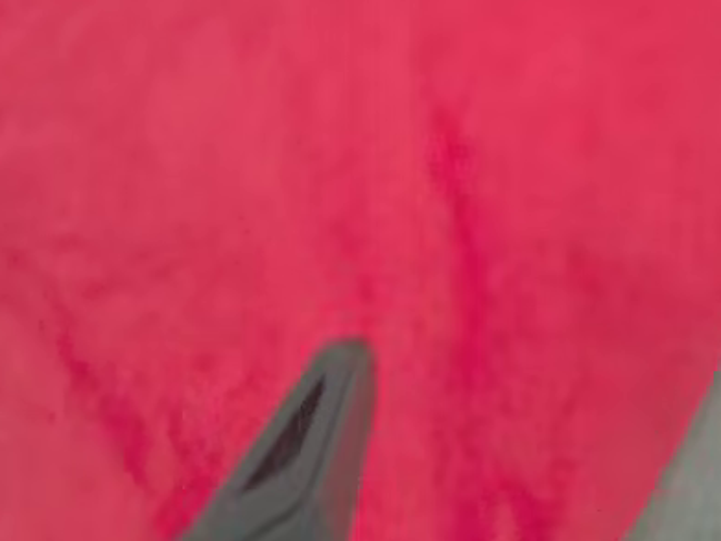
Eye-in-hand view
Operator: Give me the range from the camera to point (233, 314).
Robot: 23.8 cm
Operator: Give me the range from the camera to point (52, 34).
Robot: 28.1 cm
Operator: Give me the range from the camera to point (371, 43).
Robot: 24.7 cm
